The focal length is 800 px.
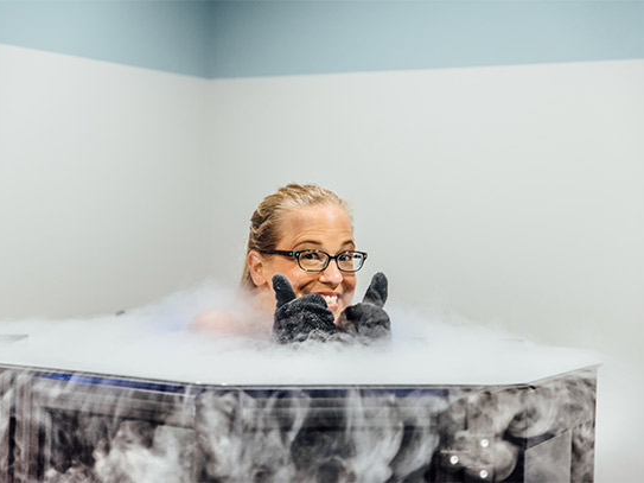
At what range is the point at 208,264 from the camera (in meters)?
3.59

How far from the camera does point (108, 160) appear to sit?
3093 millimetres

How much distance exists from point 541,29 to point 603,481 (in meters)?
1.64

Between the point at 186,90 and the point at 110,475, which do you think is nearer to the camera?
the point at 110,475

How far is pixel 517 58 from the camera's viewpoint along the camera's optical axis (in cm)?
300

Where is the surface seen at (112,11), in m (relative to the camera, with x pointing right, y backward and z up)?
(-0.81, -3.07, 0.89)

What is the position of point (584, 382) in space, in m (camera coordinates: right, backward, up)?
(0.60, -1.85, -0.32)

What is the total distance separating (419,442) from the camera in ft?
5.22

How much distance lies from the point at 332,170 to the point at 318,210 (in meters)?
1.26

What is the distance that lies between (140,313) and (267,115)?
55.6 inches

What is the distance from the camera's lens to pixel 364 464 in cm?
157

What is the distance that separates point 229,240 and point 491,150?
1.21m

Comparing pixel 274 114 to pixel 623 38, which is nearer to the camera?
pixel 623 38

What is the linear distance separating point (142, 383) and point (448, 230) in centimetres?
179

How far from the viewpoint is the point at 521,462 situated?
166 centimetres

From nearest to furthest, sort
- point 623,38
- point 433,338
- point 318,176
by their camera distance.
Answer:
point 433,338 < point 623,38 < point 318,176

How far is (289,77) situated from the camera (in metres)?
3.39

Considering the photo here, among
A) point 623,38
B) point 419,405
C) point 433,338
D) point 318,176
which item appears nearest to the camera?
point 419,405

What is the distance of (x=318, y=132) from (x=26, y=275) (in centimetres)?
131

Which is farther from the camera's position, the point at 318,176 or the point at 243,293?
the point at 318,176

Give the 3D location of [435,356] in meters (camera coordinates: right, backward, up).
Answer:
(0.25, -1.79, -0.26)

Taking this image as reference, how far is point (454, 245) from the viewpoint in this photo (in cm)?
312

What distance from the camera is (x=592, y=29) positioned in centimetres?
289
